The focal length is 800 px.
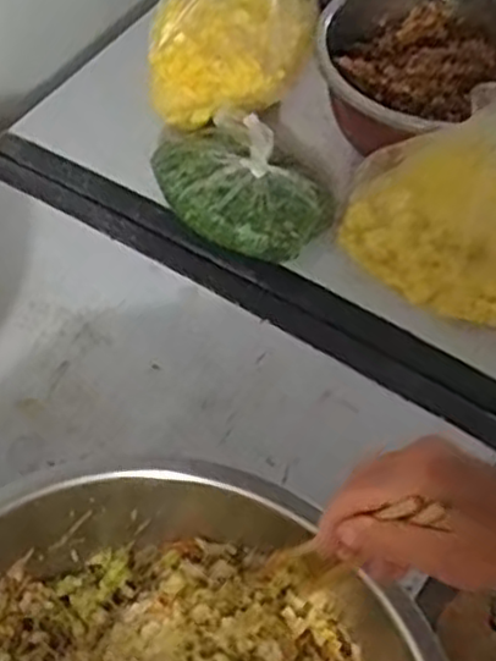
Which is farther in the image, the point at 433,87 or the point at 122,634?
the point at 433,87

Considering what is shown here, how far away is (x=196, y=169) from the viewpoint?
832 mm

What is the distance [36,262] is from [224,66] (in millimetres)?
275

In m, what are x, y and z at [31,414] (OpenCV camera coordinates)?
(-0.198, 0.077, 0.714)

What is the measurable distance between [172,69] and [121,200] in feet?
0.464

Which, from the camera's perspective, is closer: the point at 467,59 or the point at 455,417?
the point at 455,417

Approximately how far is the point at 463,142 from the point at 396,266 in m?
0.125

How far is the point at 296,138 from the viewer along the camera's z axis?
976 millimetres

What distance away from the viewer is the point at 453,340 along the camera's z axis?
80.1 cm

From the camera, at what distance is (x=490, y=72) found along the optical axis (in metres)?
0.908

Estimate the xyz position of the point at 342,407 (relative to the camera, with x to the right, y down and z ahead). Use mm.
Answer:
(85, 71, 744)

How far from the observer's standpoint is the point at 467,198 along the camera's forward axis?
2.628ft

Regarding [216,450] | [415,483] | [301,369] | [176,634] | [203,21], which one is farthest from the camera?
[203,21]

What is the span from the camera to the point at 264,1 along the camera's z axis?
0.884m

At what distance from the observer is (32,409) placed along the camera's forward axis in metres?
0.717

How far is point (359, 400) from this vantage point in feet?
2.472

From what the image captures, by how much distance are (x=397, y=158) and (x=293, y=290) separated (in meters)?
0.153

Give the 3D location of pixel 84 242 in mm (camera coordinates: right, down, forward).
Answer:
(-173, -92, 849)

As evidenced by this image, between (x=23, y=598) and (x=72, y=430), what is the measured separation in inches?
6.86

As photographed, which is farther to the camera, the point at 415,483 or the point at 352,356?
the point at 352,356

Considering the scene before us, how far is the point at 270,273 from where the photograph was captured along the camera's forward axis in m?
0.832

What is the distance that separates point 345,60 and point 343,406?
15.07 inches

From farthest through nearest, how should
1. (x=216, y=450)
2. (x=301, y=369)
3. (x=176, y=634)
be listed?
(x=301, y=369), (x=216, y=450), (x=176, y=634)
